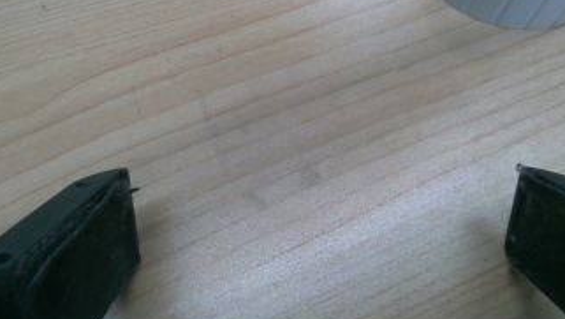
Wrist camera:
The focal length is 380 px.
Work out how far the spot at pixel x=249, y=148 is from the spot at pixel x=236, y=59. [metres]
0.033 m.
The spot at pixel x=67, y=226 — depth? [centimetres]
6.5 cm.
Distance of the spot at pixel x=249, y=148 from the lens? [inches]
4.3 in.
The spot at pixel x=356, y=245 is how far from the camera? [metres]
0.096 m.
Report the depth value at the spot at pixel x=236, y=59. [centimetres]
12.3 cm.
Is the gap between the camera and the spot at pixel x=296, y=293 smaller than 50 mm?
No.
